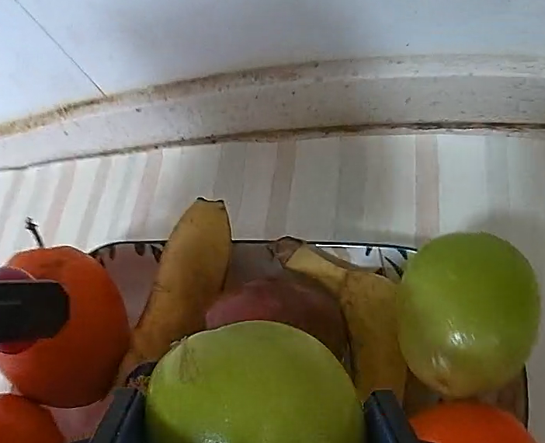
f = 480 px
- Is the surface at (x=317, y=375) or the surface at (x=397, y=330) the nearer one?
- the surface at (x=317, y=375)
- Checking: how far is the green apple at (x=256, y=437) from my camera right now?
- around 89 millimeters
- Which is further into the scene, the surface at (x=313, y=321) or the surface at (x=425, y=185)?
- the surface at (x=425, y=185)
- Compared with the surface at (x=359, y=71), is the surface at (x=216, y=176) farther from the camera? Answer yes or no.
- yes
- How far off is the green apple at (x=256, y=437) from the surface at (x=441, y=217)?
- around 188 millimeters
